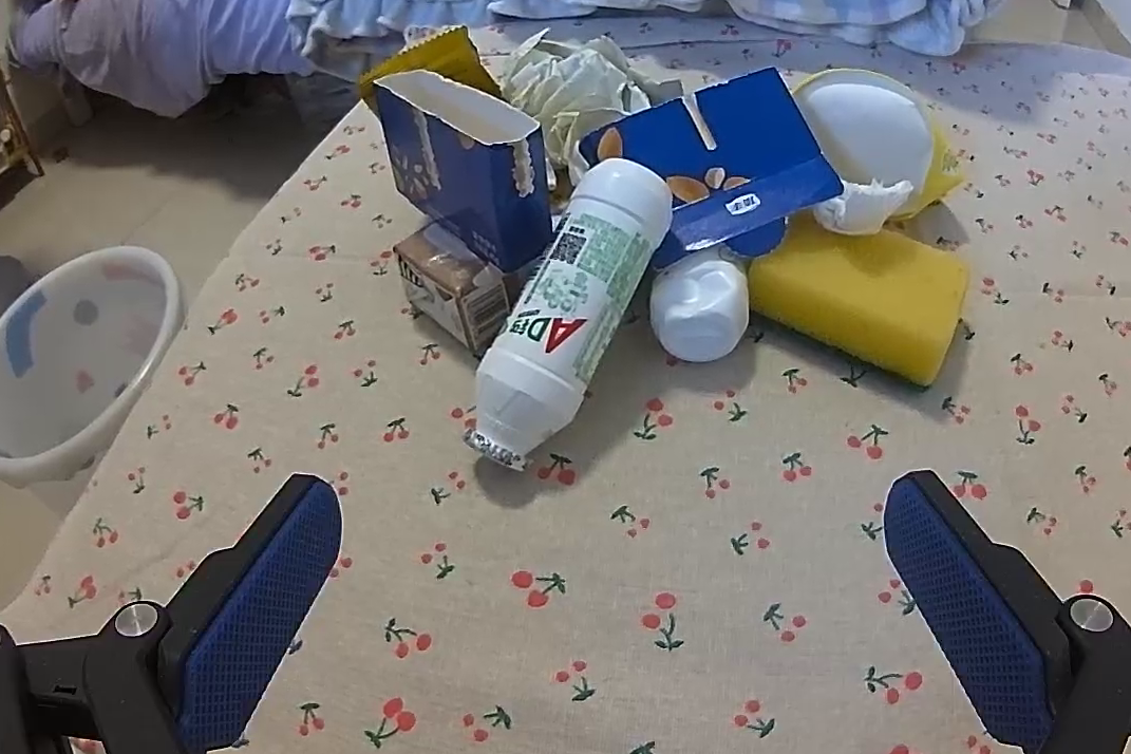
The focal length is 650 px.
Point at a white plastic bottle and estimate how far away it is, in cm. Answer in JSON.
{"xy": [575, 306], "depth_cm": 21.8}
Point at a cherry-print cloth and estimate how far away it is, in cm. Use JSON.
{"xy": [718, 606], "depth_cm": 18.6}
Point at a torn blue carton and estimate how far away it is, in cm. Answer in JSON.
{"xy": [469, 174], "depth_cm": 22.9}
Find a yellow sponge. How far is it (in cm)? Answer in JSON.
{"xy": [861, 295], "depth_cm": 24.1}
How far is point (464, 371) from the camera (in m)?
0.26
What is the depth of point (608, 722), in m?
0.16
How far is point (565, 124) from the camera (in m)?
0.29
